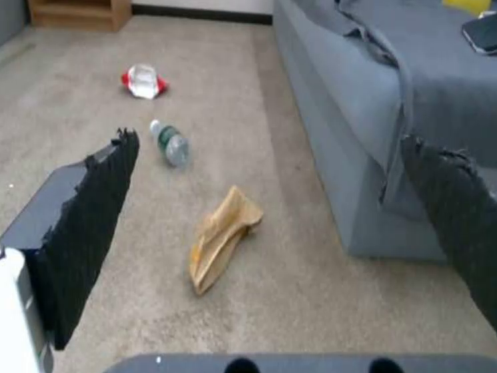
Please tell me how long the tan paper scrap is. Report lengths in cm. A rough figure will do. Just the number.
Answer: 18
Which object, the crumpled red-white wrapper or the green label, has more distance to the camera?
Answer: crumpled red-white wrapper
